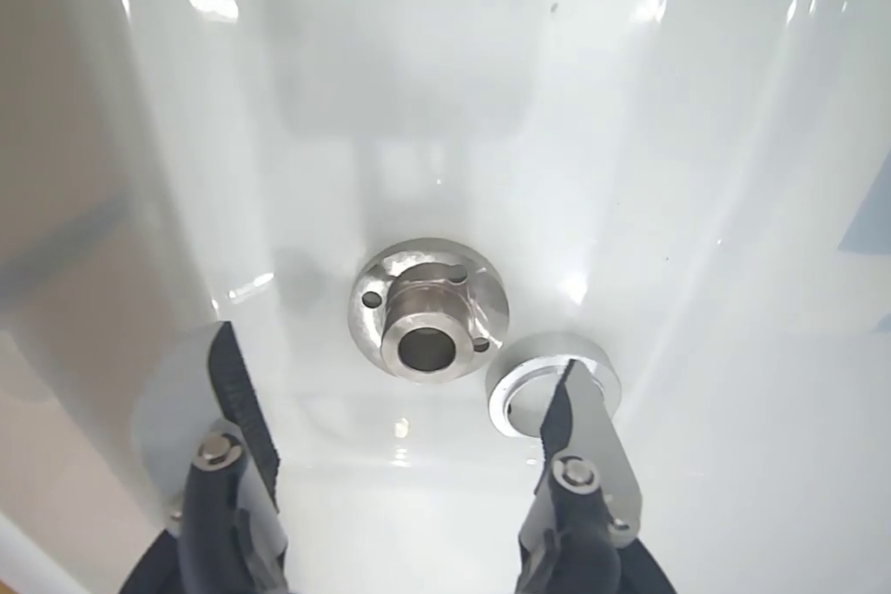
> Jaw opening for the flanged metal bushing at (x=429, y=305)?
around 0.05 m
